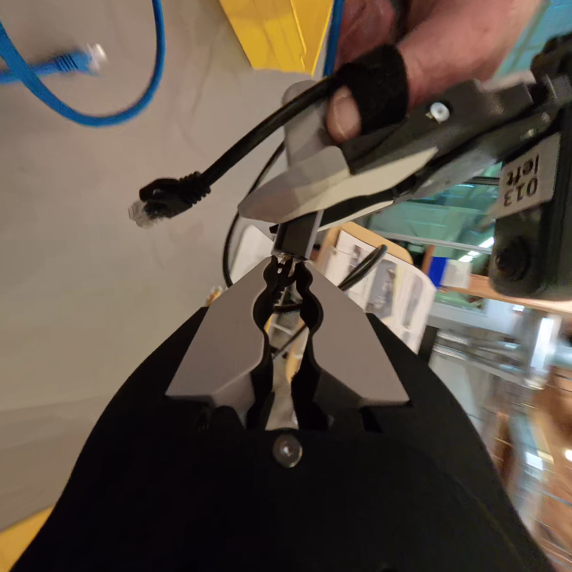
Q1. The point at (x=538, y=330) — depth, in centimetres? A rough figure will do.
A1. approx. 239 cm

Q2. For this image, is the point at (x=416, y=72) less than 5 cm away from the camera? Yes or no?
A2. no

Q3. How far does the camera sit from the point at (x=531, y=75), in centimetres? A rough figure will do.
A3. approx. 10 cm

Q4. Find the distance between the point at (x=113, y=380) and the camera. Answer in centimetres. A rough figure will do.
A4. approx. 30 cm

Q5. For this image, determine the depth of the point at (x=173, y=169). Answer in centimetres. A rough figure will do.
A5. approx. 30 cm

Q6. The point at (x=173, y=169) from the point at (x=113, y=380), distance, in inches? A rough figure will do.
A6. approx. 11 in

